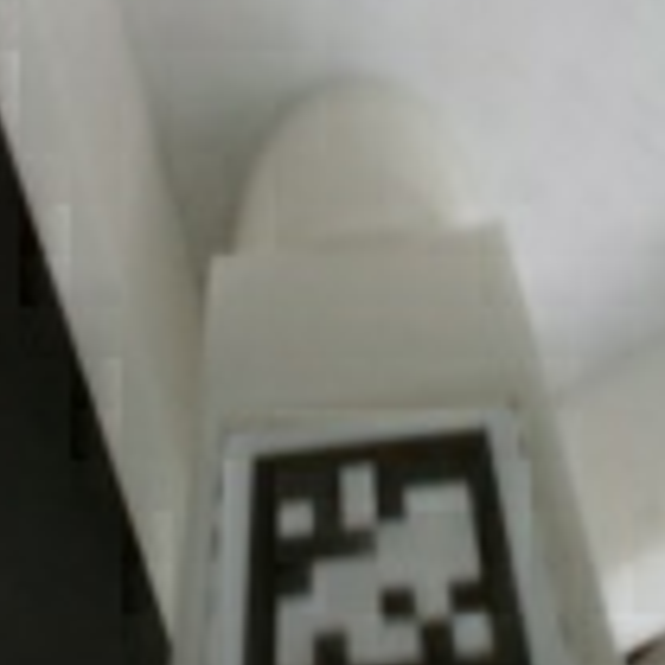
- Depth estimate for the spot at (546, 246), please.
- About 0.135 meters.
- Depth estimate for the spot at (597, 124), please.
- About 0.131 meters.
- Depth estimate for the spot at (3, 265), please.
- About 0.137 meters.
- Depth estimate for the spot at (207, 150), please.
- About 0.122 meters.
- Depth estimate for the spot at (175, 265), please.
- About 0.117 meters.
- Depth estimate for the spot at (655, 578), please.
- About 0.128 meters.
